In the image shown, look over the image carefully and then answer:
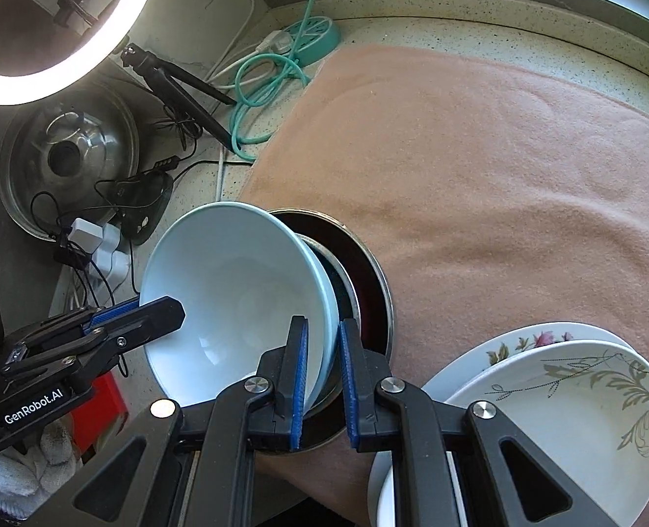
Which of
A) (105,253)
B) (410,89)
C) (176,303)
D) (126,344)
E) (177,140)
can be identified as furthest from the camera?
(177,140)

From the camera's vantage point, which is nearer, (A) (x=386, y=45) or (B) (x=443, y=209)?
(B) (x=443, y=209)

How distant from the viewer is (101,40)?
18.3 cm

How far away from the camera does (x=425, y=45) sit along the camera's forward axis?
0.299 metres

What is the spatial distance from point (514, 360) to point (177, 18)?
56.3 centimetres

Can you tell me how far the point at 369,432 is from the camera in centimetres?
6.4

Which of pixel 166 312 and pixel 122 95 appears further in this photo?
pixel 122 95

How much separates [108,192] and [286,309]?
48.2 cm

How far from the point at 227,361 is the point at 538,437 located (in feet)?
0.597

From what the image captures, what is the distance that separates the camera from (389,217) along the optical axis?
22.1 cm

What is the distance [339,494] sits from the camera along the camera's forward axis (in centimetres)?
17.7

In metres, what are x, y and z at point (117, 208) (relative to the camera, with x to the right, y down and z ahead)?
(-0.365, -0.093, 0.439)

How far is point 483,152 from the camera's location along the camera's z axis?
7.90 inches

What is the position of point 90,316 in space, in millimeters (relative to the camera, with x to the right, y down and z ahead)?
(-144, 35, 145)

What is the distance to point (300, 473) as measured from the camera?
0.635ft

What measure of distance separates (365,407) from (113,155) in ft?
1.927

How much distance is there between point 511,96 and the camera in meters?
0.201

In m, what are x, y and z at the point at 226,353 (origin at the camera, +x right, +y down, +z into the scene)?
(-0.053, 0.050, 0.154)

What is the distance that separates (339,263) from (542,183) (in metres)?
0.167

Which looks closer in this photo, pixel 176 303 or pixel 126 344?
pixel 126 344

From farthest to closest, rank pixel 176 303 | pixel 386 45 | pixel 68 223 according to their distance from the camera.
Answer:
pixel 68 223, pixel 386 45, pixel 176 303

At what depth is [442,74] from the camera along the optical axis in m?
0.236

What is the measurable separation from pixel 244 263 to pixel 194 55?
433mm
